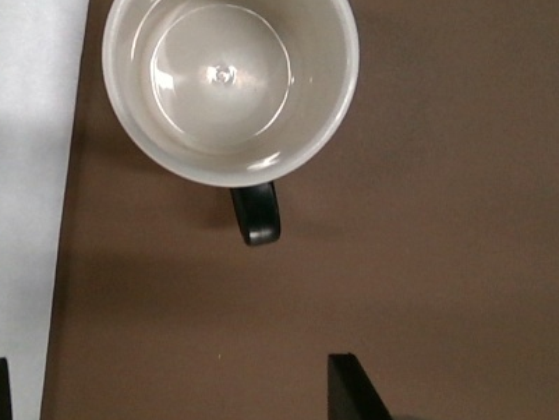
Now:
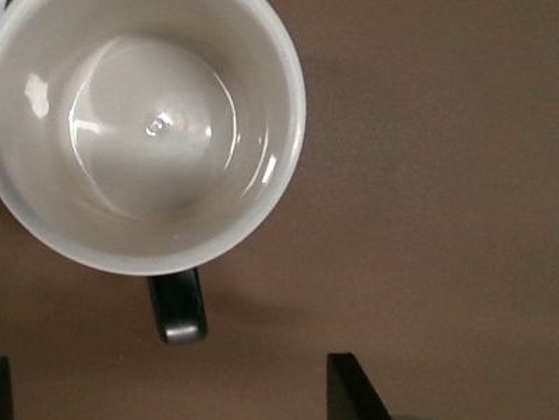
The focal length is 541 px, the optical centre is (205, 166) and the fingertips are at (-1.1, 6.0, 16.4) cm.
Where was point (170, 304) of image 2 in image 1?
[254, 210]
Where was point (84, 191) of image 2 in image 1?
[165, 131]
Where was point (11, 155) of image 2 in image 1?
[130, 98]
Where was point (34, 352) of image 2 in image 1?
[123, 276]
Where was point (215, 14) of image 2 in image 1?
out of view
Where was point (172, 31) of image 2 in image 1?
out of view
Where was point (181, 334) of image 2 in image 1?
[260, 236]
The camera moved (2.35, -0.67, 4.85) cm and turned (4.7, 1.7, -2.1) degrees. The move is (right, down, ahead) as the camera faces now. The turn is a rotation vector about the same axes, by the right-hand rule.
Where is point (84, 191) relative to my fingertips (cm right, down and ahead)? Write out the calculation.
Match in image 1: (165, 131)
Lens distortion: small
Without the rotation = (165, 131) rotated by (-4.7, -1.7, 2.1) degrees = (149, 174)
Shift in x = 149 - 84 = 65 px
Pixels from centre = 149 - 205 = -56 px
Depth = (focal length · move right - pixels from centre · move ahead) / shift = (541 · 2.35 - (-56) · 4.85) / 65 = (1271.35 - (-271.6)) / 65 = 1542.95 / 65 = 23.7 cm
Right of the camera = (x - centre x) · depth / focal length = (84 - 205) · 23.7 / 541 = -5.3 cm
Down from the camera = (y - centre y) · depth / focal length = (191 - 166) · 23.7 / 541 = 1.1 cm
From the fingertips = (right, down, depth) - fingertips = (-5.3, 1.1, 23.7) - (-1.1, 6.0, 16.4) = (-4.2, -4.9, 7.3) cm
Would the fingertips close on that exact spot? no
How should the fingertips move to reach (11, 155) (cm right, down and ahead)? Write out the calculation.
Match in image 1: (130, 98)
Lens distortion: small
Without the rotation = (130, 98) rotated by (-4.7, -1.7, 2.1) degrees = (116, 140)
Shift in x = 116 - 11 = 105 px
Pixels from centre = 116 - 205 = -89 px
Depth = (focal length · move right - pixels from centre · move ahead) / shift = (541 · 2.35 - (-89) · 4.85) / 105 = (1271.35 - (-431.65)) / 105 = 1703 / 105 = 16.2 cm
Right of the camera = (x - centre x) · depth / focal length = (11 - 205) · 16.2 / 541 = -5.8 cm
Down from the camera = (y - centre y) · depth / focal length = (155 - 166) · 16.2 / 541 = -0.3 cm
From the fingertips = (right, down, depth) - fingertips = (-5.8, -0.3, 16.2) - (-1.1, 6.0, 16.4) = (-4.7, -6.3, -0.2) cm
Would the fingertips close on that exact spot? no
